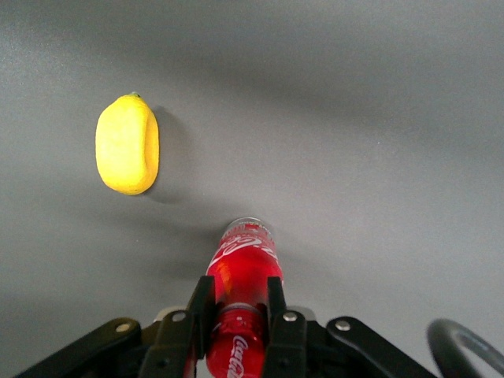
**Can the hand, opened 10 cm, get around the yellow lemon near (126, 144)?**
Yes.

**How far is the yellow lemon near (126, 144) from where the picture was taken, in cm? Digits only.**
24.0

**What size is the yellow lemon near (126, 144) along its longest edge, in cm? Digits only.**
8.4

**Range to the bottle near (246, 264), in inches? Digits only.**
6.7

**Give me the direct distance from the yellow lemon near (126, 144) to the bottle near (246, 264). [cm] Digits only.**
14.3

